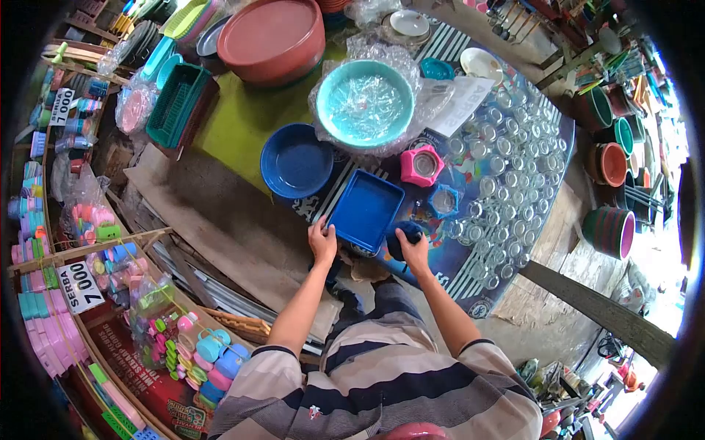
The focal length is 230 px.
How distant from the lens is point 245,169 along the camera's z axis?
84.2cm

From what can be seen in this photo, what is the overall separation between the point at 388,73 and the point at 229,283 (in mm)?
1451

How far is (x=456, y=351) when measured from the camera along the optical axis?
392 millimetres

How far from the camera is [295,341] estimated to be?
1.305 ft

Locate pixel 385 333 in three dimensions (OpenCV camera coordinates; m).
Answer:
(0.086, 0.301, 0.507)

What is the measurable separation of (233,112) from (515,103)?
1190 mm

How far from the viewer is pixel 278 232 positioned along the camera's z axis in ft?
4.886

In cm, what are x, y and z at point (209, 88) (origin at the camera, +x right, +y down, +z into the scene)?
(-64.8, -57.3, 76.6)

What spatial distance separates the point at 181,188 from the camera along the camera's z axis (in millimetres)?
1445

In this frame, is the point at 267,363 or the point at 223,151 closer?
the point at 267,363

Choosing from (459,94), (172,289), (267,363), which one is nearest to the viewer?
(267,363)

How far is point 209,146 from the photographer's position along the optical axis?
0.848 metres

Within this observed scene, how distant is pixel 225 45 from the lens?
0.574m

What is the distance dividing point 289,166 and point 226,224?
104.7 cm

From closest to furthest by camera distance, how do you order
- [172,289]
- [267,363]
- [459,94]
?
[267,363], [459,94], [172,289]

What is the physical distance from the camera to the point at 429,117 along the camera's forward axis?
628 mm

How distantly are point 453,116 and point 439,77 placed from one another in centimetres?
24.1

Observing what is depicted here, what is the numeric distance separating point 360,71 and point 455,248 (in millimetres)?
717

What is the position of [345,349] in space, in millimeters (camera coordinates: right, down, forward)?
(-14, 333, 485)

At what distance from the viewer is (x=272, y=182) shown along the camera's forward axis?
762 millimetres

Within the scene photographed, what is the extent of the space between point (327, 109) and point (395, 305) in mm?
645

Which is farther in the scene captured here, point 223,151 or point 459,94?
point 223,151
